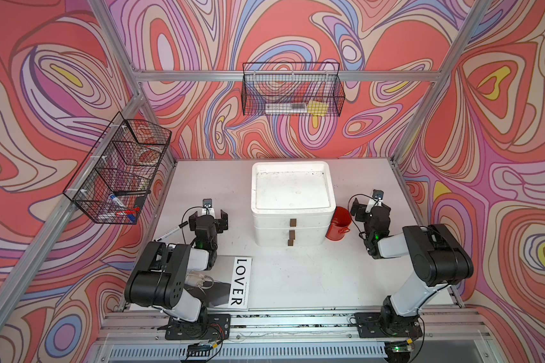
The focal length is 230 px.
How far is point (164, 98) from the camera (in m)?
0.998
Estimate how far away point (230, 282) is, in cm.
79.8
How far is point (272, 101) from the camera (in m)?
1.026
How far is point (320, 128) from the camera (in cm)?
113.9
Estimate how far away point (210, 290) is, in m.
0.794
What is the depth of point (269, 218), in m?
0.759
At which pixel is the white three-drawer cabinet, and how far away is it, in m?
(293, 203), 0.769 m
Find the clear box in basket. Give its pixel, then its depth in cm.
(288, 108), 82.8 cm
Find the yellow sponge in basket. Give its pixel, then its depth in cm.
(316, 107), 92.6 cm
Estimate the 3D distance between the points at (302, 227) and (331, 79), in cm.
57.6
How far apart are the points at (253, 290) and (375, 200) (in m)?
0.528
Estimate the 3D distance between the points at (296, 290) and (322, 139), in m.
0.716
